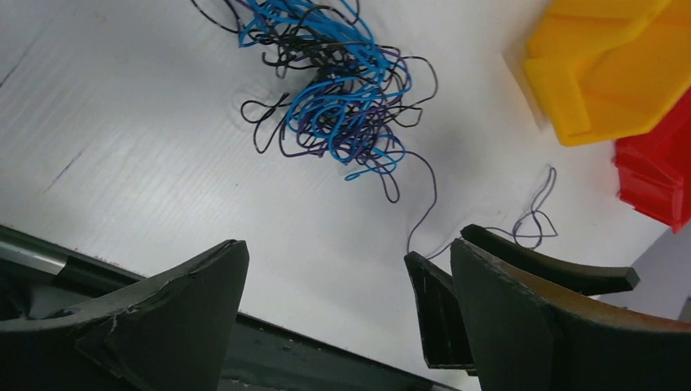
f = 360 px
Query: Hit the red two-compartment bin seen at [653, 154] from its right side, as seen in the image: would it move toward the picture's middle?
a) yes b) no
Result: a) yes
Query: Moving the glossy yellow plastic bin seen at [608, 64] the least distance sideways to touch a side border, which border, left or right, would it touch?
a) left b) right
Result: b) right
